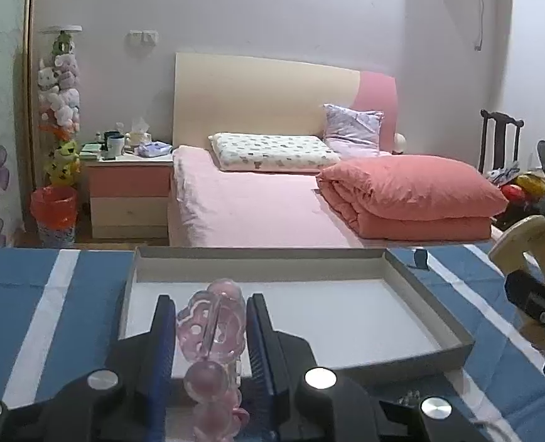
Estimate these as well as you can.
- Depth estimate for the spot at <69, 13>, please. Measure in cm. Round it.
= 174
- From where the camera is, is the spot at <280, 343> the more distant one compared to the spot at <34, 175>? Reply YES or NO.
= NO.
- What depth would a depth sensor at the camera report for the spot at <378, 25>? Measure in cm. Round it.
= 231
